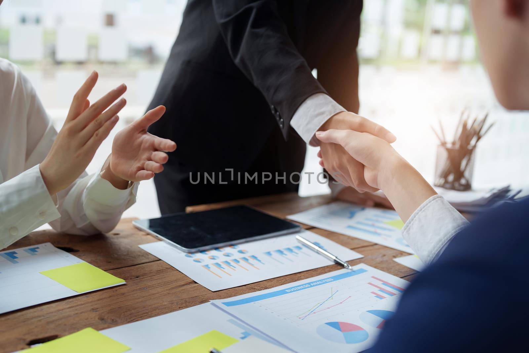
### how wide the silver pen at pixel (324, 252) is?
0.8cm

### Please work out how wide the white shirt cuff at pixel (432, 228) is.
7.5cm

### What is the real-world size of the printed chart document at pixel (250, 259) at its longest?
31.1cm

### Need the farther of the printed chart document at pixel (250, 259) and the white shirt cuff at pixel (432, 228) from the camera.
the printed chart document

